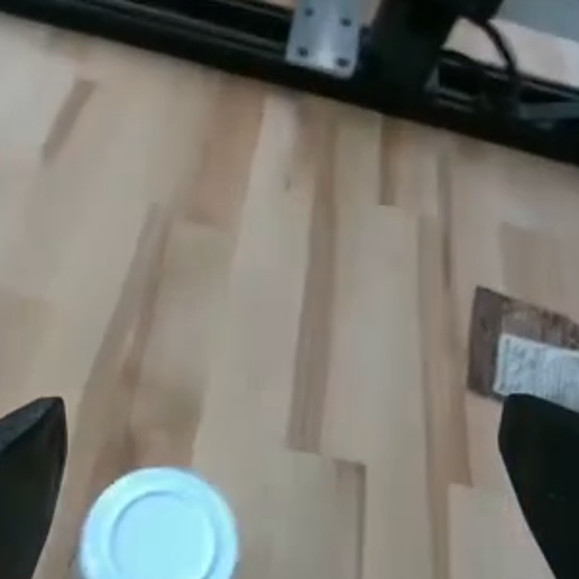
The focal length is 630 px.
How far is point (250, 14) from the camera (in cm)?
48.0
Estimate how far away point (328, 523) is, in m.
0.296
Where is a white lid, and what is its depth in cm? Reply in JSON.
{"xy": [159, 537], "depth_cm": 17.7}
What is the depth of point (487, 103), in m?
0.465
